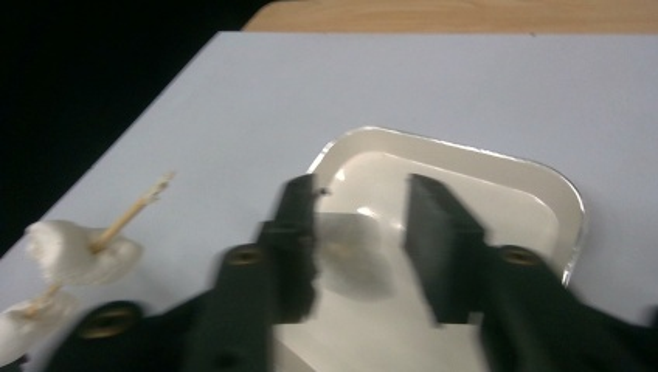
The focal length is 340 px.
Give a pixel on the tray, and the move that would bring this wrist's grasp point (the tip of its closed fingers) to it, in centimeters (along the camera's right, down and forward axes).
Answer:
(466, 152), offset (6.8, -2.7, 7.5)

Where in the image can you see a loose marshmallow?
(75,251)

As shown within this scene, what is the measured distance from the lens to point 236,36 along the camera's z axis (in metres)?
0.441

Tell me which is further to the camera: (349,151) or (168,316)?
(349,151)

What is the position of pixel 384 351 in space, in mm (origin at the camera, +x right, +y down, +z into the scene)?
(28, 80, 164)

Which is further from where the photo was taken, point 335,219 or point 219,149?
point 219,149

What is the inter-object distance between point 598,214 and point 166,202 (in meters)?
0.311

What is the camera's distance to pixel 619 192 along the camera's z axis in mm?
161

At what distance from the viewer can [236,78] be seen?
0.379 m

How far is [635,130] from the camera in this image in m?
0.173

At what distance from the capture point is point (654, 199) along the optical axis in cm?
15.4

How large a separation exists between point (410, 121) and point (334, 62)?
0.386ft

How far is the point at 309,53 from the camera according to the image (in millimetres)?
345

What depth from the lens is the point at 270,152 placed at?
0.929 ft

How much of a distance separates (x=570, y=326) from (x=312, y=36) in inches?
14.28

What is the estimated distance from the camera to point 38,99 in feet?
1.736

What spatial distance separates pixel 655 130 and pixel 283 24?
407 mm

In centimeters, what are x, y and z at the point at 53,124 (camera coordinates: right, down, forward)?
(-45.0, -10.2, 54.8)

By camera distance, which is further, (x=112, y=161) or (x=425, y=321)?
(x=112, y=161)
